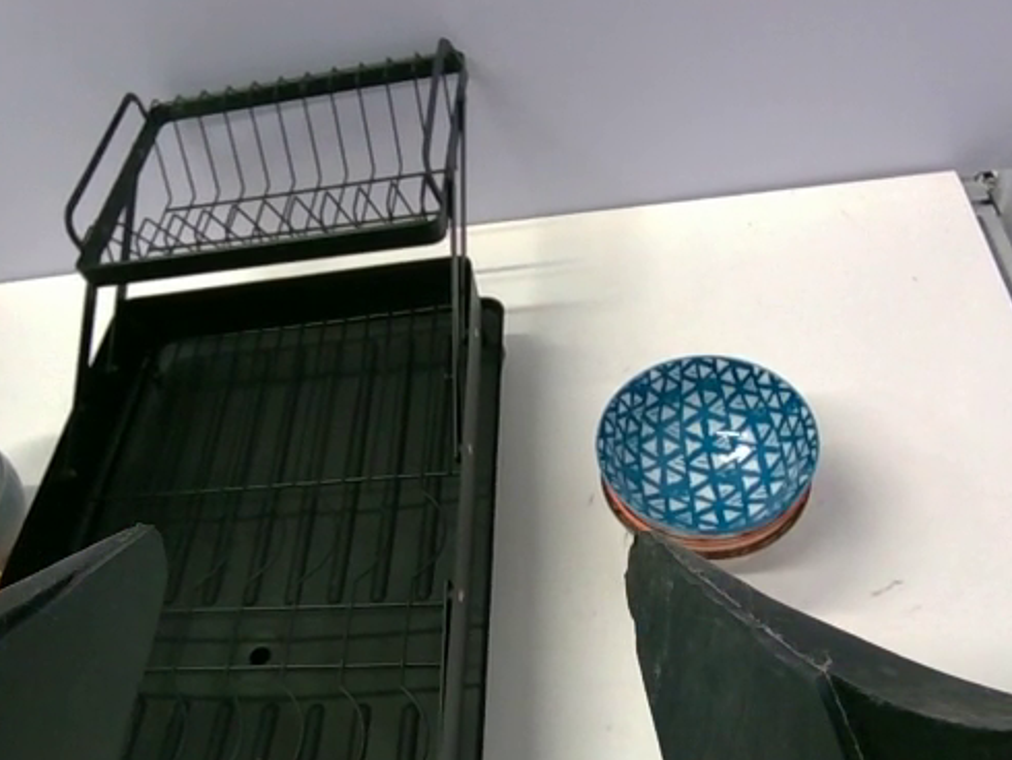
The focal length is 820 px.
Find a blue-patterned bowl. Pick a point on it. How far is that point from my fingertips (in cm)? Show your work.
Where the fingertips would meet: at (390, 552), depth ≈ 14.9 cm
Blue-patterned bowl: at (707, 442), depth ≈ 49.7 cm
Ahead = object depth - fingertip depth = 49.7 - 14.9 = 34.8 cm
Right of the fingertips ≈ 18.1 cm
Down from the fingertips ≈ -2.3 cm
Distance = sqrt(ahead^2 + right^2 + down^2) = sqrt(34.8^2 + 18.1^2 + (-2.3)^2) = 39.3 cm
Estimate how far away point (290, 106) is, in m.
0.66
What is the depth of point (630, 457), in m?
0.49
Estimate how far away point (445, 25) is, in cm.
59.6
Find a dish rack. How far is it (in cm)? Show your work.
Pixel: (300, 426)
Opposite edges: (51, 467), (492, 486)
Size in pixels = sqrt((492 - 51)^2 + (486 - 467)^2) = 441 px
Physical size ≈ 29.8 cm
Distance = focal length * physical size / size in pixels = 820 * 29.8 / 441 = 55.4 cm
